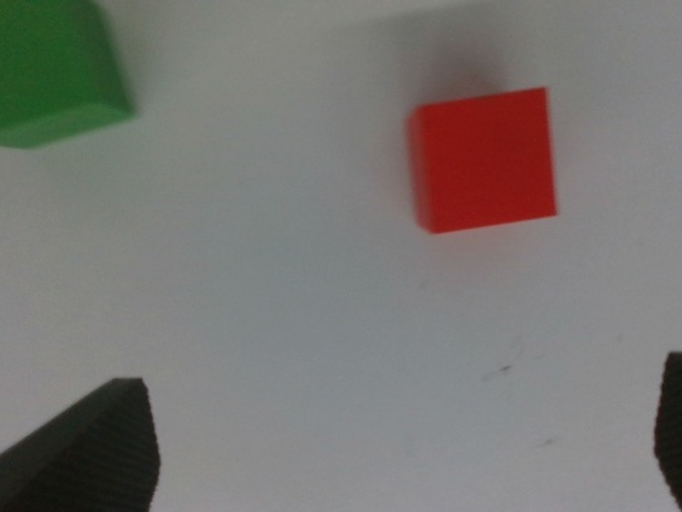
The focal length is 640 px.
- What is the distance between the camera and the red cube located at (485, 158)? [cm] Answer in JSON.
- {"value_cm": 24.0}
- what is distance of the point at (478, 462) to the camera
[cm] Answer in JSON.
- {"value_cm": 30.2}
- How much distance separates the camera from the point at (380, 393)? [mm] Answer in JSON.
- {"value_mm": 299}
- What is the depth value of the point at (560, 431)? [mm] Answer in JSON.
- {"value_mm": 299}
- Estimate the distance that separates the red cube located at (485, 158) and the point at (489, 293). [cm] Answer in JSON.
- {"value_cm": 7.6}
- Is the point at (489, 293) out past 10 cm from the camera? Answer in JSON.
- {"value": true}
